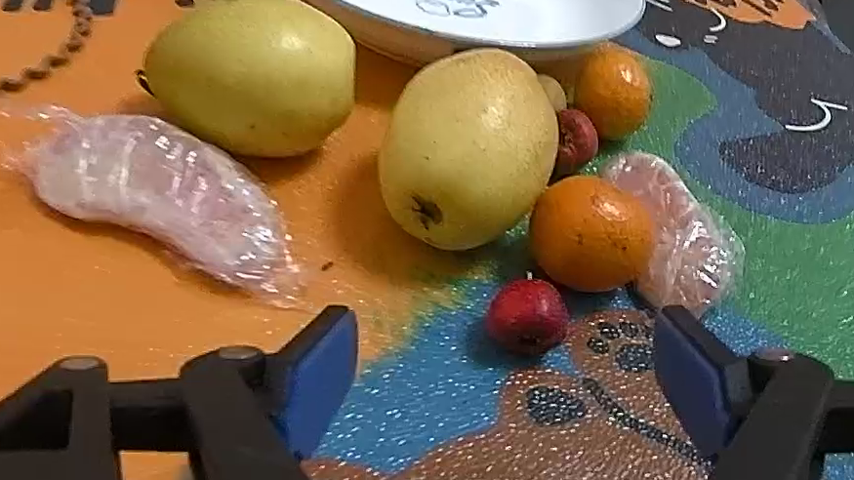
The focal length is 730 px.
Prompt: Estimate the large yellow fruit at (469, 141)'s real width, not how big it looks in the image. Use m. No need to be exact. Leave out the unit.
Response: 0.06

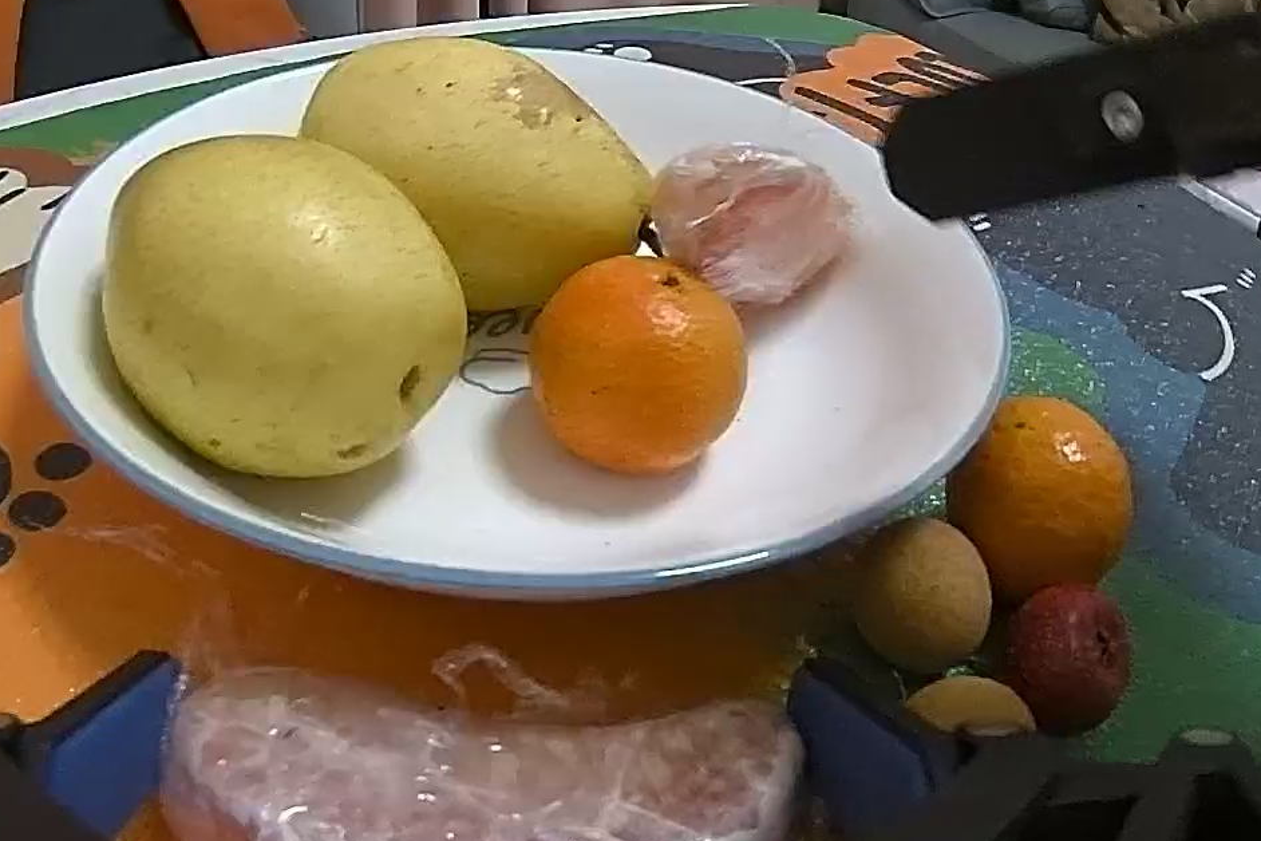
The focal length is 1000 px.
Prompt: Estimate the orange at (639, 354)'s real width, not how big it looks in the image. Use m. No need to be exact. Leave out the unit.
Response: 0.04

